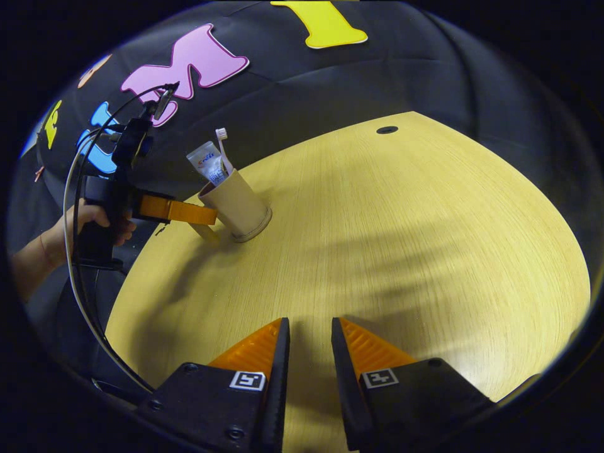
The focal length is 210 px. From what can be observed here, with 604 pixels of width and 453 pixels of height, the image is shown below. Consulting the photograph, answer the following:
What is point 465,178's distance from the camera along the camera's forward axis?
0.643 feet

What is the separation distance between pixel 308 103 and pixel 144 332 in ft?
2.436

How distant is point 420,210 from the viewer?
0.669 feet

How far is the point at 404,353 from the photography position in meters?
0.082

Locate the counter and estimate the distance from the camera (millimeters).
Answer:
(399, 239), 193 millimeters

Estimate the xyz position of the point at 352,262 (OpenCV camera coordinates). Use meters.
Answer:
(0.052, 0.042, 0.201)

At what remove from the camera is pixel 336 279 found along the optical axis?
7.67 inches

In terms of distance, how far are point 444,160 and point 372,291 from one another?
0.253 m

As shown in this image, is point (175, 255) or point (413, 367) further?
point (175, 255)

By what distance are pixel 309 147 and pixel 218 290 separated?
44.3 centimetres

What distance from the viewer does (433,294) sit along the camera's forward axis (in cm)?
13.5

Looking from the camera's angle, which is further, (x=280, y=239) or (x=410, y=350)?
(x=280, y=239)

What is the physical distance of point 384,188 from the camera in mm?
261

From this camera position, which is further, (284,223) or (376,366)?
(284,223)

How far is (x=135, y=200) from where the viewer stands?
199 mm

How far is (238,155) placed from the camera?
1.919 feet

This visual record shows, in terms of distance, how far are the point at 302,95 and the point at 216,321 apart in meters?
0.583

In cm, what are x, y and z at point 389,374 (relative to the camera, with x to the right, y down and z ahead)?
(3.9, 7.3, 5.9)
